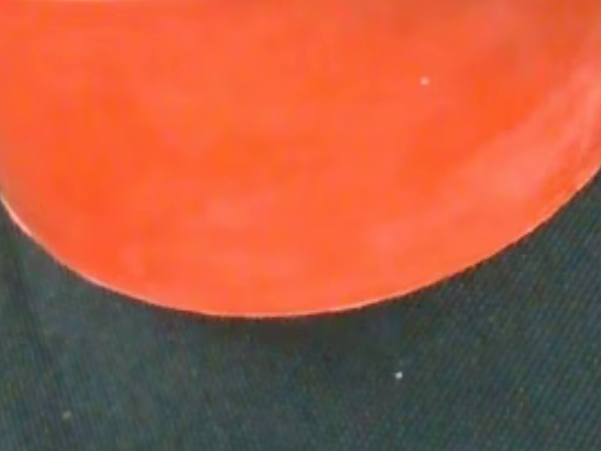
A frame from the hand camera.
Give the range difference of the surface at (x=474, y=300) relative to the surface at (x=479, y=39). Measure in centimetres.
The surface at (x=474, y=300) is 2.2 centimeters farther back.
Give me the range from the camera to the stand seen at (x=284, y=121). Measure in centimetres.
It's 13.5 centimeters away.
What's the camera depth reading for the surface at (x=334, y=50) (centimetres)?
That's 12.9 centimeters.
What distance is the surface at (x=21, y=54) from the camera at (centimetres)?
Roughly 13.5 centimeters.
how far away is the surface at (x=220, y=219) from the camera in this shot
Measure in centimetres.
Roughly 14.7 centimeters from the viewpoint.
